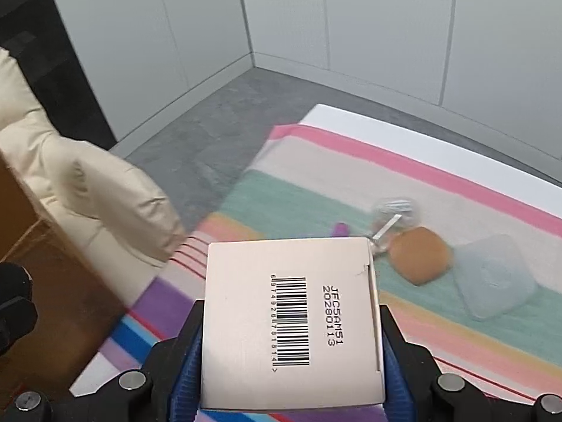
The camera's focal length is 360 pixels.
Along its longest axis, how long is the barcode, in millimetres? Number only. 24
